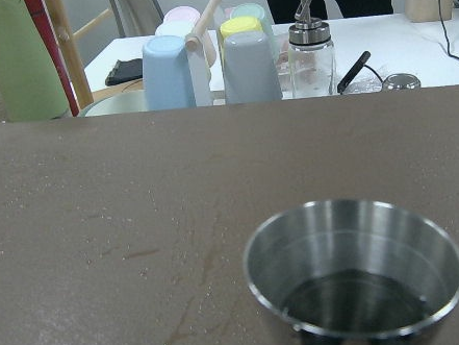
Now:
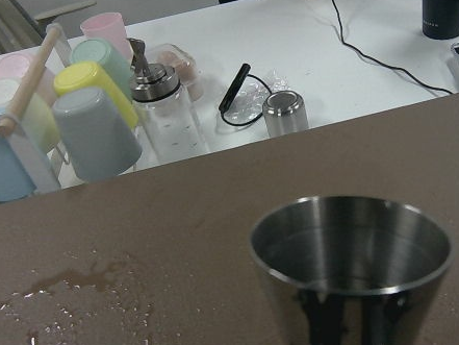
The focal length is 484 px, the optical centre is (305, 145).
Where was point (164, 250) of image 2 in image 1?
[319, 147]
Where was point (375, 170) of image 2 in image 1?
out of view
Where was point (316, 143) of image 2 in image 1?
[448, 95]
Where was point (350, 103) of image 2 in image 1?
hidden
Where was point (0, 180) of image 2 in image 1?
[167, 95]
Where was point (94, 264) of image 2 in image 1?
[259, 149]
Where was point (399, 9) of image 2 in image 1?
out of view
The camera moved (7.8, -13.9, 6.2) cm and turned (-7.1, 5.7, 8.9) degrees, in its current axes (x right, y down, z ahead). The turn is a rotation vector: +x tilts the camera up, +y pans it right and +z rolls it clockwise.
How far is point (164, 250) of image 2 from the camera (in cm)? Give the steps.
Same point in image 1: (319, 147)
Lens distortion: small
Without the rotation = (319, 147) rotated by (7.1, -5.7, -8.9) degrees = (266, 88)
Parallax in y = 88 − 250 = -162 px
Pixels from centre = 88 − 145 = -57 px
Depth = (focal length × move down − pixels from centre × move ahead) ÷ parallax = (484 × (-13.9) − (-57) × 6.2) ÷ (-162) = (-6727.6 − (-353.4)) ÷ (-162) = -6374.2 ÷ (-162) = 39.3 cm
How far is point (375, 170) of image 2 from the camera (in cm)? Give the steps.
Same point in image 1: out of view, so can't triangulate
Depth by eye ≈ 43.3 cm
